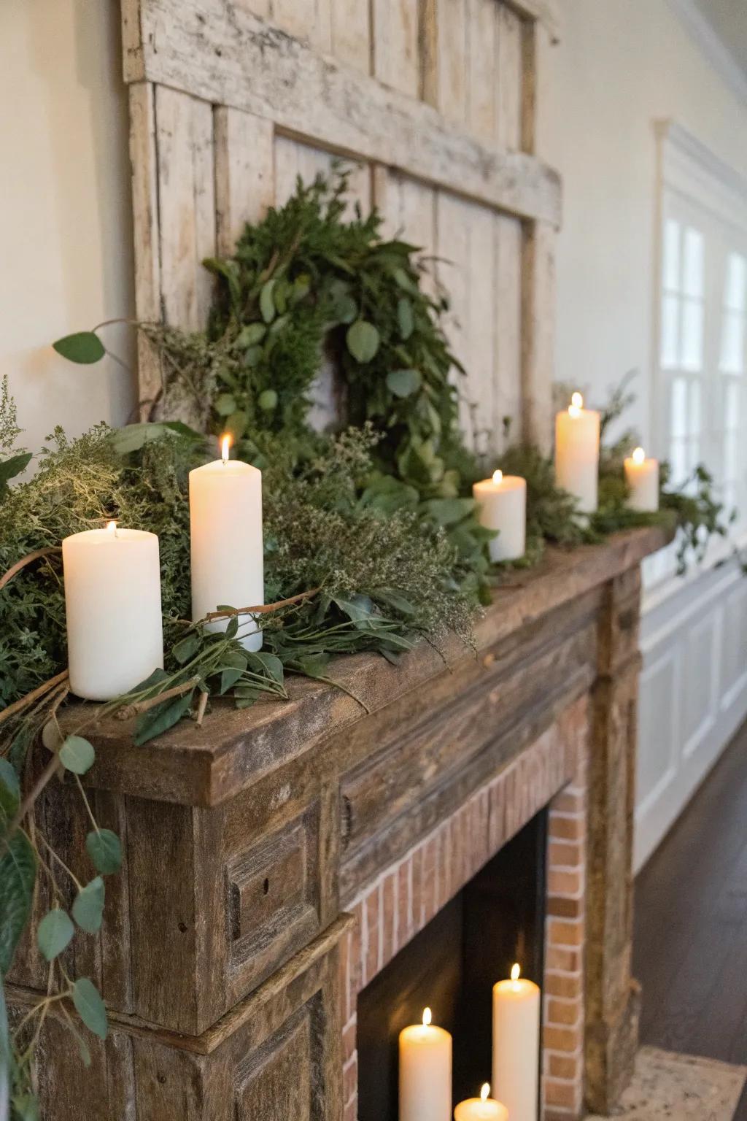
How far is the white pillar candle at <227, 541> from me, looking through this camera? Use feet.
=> It's 6.6 ft away.
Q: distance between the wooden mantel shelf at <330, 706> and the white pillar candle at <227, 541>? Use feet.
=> ~0.7 ft
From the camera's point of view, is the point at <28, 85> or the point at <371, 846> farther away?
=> That's the point at <371, 846>.
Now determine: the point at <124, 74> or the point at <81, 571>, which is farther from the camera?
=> I think the point at <124, 74>.
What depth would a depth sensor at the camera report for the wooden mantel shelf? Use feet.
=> Its depth is about 6.5 ft.
